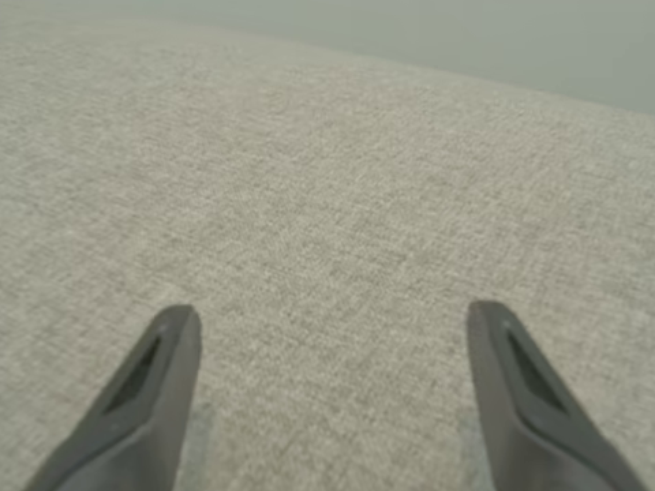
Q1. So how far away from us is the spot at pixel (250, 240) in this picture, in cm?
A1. That's 15.4 centimetres.

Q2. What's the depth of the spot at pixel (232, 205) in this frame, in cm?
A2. About 16.7 centimetres from the camera.

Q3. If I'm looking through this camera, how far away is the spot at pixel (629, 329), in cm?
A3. 13.3 centimetres, roughly.

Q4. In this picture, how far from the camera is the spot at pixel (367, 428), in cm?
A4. I'd estimate 11.2 centimetres.

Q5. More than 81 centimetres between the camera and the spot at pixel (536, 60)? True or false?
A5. false

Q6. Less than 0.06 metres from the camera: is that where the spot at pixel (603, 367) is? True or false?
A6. false

